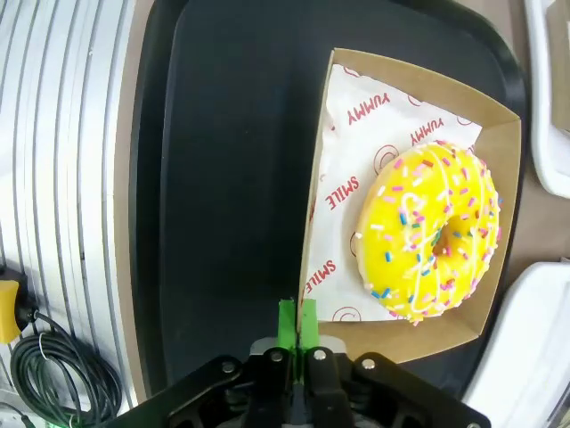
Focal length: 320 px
> How much extra depth does the cardboard holder at pixel (x=506, y=178) have over the yellow donut at pixel (x=429, y=230) (mm)? No need to be exact. Say it as you would aloud.
twenty-four millimetres
> How much extra depth does point (x=44, y=201) have over point (x=356, y=176) (mm)? No need to be exact. Say it as you would aloud.
one hundred twenty-three millimetres
> How much extra depth does point (x=199, y=283) have over point (x=426, y=176) (mm)? No need to be exact. Say it as you would aloud.
fifty-three millimetres
> How much extra depth does point (x=52, y=198) have over point (x=148, y=332) (mm)? No need to be exact. Say it as you would aloud.
ninety-six millimetres
> what depth is the black tray at pixel (x=223, y=178) at
[mm] No need to be exact. Say it as you would aloud.
one hundred seventy millimetres
> Estimate how far from the lens point (x=289, y=135) is. [mm] No need to be exact. Say it as you would aloud.
one hundred seventy-one millimetres
> How long would a straight line from the cardboard holder at pixel (x=506, y=178) to the black tray at pixel (x=223, y=178) be (mm)? No need to be exact. Say it as you would aloud.
one hundred sixty millimetres
